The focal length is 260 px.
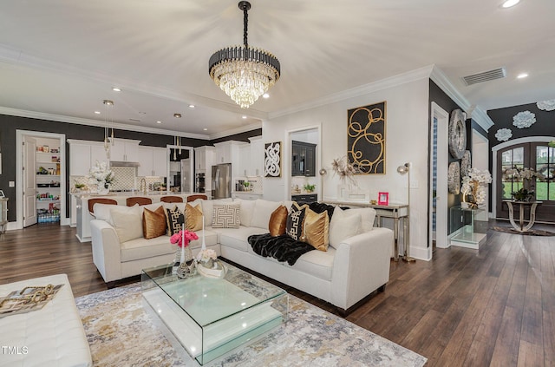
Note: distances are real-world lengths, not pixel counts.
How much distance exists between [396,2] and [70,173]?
8057mm

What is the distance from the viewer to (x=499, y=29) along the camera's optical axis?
2.89m

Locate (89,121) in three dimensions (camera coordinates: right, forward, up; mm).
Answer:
(-5189, 7090, 1726)

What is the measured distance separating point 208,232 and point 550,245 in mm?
6183

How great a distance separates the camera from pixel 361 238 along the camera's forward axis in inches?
97.7

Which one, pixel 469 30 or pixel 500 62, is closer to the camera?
pixel 469 30

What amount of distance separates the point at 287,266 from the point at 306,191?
4383 millimetres

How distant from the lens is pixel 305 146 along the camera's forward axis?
743 centimetres

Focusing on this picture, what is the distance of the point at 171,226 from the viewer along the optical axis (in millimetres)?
3531

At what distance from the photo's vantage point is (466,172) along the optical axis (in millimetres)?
5855

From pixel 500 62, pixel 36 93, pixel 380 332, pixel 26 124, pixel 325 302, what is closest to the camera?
pixel 380 332

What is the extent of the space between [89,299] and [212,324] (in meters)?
1.87

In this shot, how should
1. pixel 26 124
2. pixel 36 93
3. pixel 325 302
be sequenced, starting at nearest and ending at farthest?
pixel 325 302, pixel 36 93, pixel 26 124

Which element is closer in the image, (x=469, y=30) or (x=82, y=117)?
(x=469, y=30)

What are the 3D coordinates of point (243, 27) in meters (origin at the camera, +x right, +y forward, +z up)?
(-0.39, 2.89, 1.76)

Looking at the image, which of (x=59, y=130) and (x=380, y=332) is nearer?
(x=380, y=332)

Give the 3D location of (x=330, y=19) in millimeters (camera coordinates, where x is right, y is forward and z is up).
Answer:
(561, 2699, 1725)

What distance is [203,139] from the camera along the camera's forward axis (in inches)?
372

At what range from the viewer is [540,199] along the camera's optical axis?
274 inches

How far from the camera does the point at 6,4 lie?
2.49 meters

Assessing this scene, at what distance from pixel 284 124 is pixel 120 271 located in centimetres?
444

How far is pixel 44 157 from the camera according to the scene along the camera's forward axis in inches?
296

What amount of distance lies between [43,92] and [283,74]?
466cm
